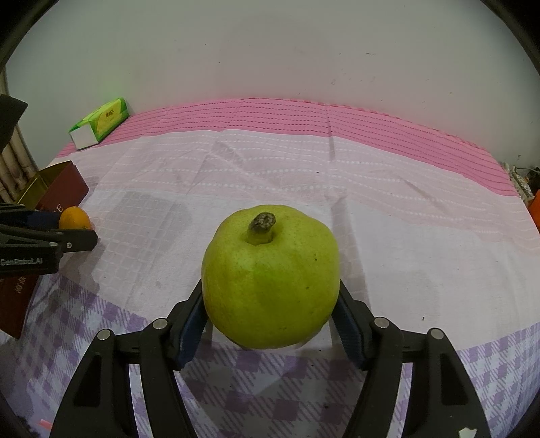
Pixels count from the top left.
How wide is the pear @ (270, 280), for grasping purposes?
Around 5.8 cm, I'd say.
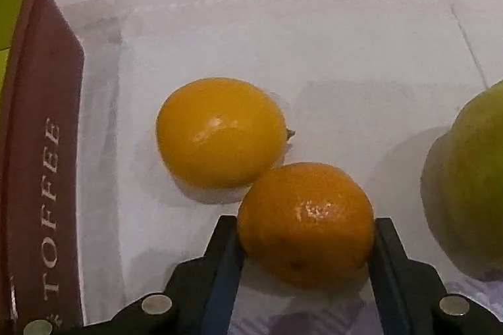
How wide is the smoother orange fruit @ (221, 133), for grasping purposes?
Around 3.9 cm, I'd say.
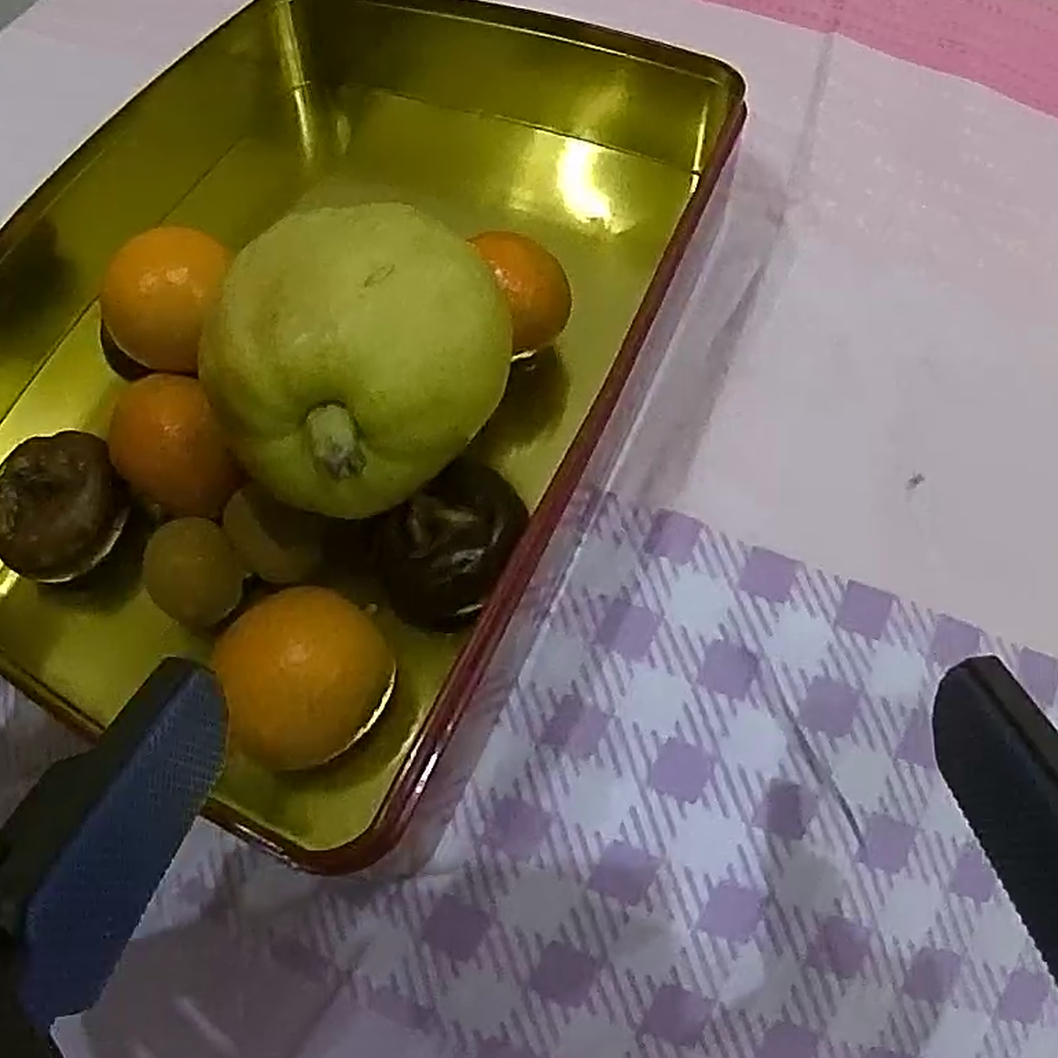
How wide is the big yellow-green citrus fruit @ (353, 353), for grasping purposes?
Around 5.8 cm, I'd say.
